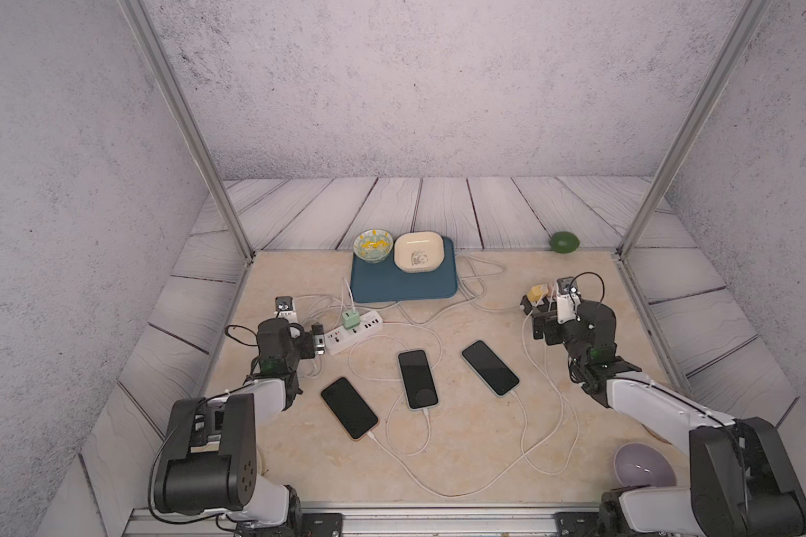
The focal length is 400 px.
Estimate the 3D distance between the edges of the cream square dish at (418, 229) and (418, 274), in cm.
14.6
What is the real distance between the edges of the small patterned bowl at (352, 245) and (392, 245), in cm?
11.9
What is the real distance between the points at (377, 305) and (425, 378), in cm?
25.4
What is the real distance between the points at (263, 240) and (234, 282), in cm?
15.4
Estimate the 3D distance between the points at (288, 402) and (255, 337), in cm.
12.9
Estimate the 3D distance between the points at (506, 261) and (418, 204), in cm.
32.2
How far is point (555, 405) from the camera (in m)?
0.910
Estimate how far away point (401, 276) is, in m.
1.145
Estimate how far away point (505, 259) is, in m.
1.228
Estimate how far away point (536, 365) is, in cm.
97.4
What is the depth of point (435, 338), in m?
1.028
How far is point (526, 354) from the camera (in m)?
0.984
